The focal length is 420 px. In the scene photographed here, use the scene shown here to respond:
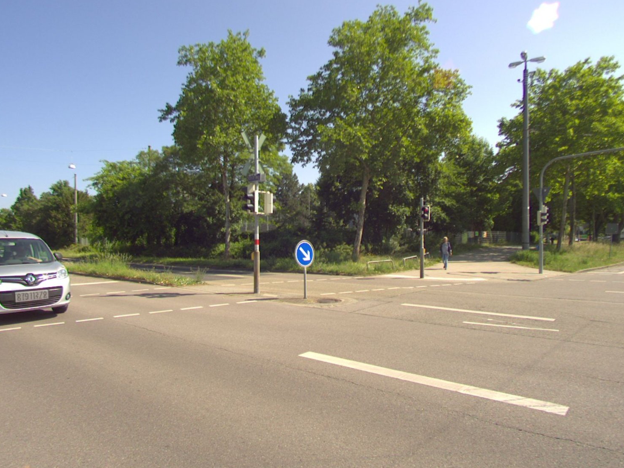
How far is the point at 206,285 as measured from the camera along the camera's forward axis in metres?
13.7

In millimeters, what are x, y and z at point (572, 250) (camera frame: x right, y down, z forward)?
(19287, 1185, 32816)

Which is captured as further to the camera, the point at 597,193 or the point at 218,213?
the point at 597,193

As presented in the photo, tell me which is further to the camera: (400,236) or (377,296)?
(400,236)

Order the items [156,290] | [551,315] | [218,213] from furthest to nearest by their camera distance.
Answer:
1. [218,213]
2. [156,290]
3. [551,315]

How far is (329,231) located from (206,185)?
440 inches

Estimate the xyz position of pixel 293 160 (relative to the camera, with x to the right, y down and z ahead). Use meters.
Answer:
(-1.11, -4.08, 24.28)

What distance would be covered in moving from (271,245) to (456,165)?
17.4m

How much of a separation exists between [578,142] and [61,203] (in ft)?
212

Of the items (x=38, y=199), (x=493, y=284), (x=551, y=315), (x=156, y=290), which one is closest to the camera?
(x=551, y=315)

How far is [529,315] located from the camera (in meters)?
8.00

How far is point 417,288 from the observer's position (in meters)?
13.1

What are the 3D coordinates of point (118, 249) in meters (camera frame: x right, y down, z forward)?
(-20.24, 1.56, 42.97)

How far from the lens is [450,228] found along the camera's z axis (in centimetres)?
3593

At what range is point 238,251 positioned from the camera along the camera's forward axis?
31236 millimetres

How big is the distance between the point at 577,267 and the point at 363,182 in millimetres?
12830

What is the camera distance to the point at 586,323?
754 cm

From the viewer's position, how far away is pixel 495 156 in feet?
109

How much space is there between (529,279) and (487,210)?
24557 mm

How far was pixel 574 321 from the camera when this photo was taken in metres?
7.63

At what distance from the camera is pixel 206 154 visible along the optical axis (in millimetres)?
23526

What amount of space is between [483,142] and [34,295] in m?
40.9

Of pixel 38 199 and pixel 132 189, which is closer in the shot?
pixel 132 189
